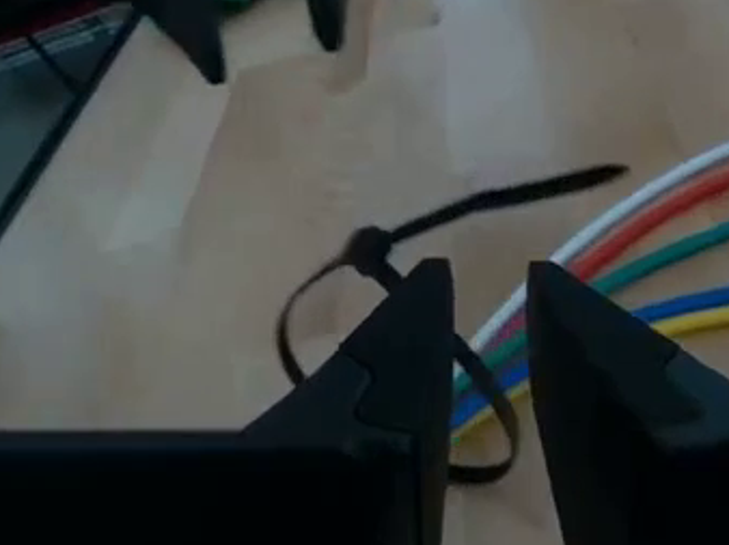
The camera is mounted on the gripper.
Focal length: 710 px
How far would the fingers have to move in a straight line to touch the strap at (372, 244) (metres)? Answer: 0.174 m
